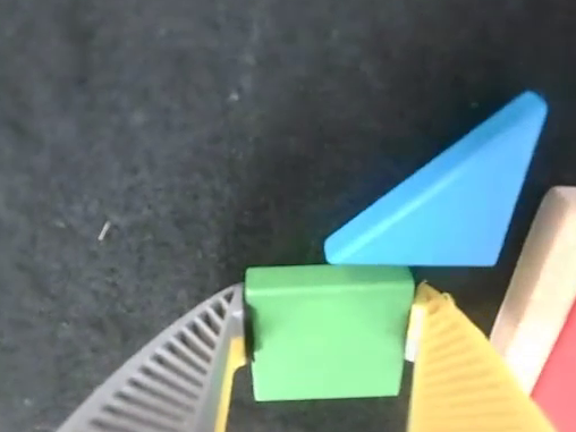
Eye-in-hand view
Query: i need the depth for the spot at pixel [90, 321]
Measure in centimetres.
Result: 12.2 cm
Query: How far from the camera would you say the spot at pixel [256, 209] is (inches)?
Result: 4.2 in
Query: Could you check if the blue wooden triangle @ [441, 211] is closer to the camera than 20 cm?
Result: yes
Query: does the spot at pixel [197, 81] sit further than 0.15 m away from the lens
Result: no
